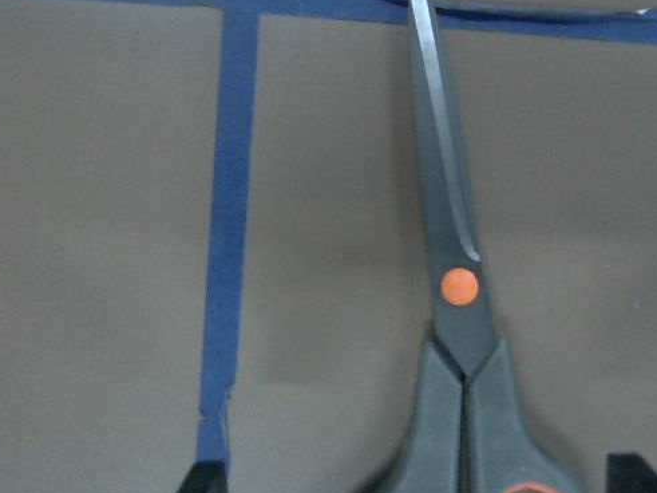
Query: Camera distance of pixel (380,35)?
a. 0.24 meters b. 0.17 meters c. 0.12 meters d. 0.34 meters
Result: b
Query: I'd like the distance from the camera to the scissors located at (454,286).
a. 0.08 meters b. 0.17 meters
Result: b
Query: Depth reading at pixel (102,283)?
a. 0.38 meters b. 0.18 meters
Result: b
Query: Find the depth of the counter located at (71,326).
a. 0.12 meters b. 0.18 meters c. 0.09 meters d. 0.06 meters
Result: b
